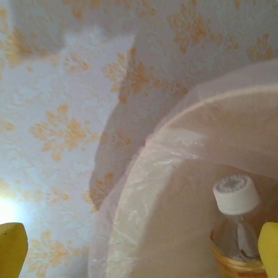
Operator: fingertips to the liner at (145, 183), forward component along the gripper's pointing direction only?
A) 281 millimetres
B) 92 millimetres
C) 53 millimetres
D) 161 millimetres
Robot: B
